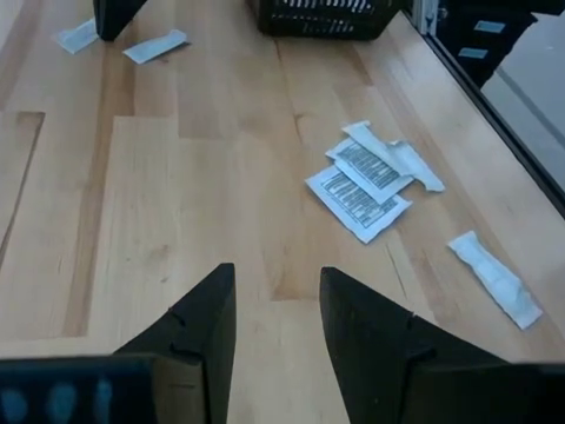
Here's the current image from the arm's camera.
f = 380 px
Check the distance from my fingertips to the narrow white packet located at <502, 283>. Answer in a sentence.
Answer:
It measures 0.185 m.
